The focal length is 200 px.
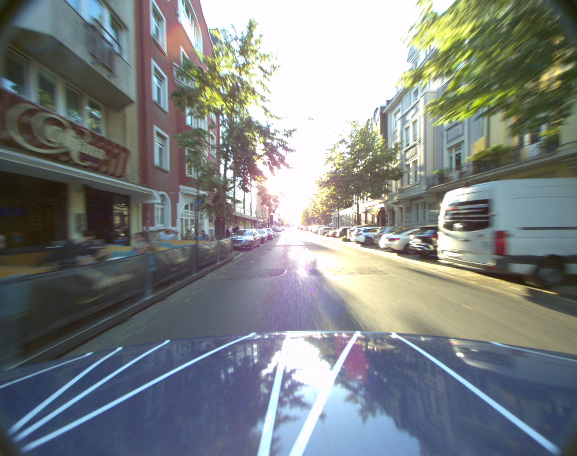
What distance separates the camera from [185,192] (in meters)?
14.3

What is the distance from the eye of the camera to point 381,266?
8574 millimetres

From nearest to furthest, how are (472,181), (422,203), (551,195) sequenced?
(551,195)
(472,181)
(422,203)

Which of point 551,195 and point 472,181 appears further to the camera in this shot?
point 472,181

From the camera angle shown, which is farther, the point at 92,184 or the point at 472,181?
the point at 472,181

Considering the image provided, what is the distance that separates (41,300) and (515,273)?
26.9ft

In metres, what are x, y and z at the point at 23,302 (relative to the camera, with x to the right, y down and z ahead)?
(-2.79, 0.76, 2.12)

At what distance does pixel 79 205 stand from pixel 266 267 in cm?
709

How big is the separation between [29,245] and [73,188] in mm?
5771

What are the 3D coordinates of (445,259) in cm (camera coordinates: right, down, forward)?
(478, 91, 622)

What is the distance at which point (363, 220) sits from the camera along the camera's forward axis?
33.8 meters

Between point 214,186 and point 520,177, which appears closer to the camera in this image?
point 214,186

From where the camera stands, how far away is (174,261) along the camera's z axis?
477cm

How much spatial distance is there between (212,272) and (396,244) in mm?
9199

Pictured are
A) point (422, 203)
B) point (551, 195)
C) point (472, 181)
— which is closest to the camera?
point (551, 195)

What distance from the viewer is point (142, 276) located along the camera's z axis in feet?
12.4

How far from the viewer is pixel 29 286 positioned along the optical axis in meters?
2.26

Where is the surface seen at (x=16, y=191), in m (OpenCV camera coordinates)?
(-9.30, -1.31, 6.90)

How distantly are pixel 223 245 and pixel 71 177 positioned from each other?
487 centimetres

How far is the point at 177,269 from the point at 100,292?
6.40 feet

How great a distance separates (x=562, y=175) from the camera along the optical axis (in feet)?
29.7

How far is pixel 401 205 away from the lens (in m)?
22.3

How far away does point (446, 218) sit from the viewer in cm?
633
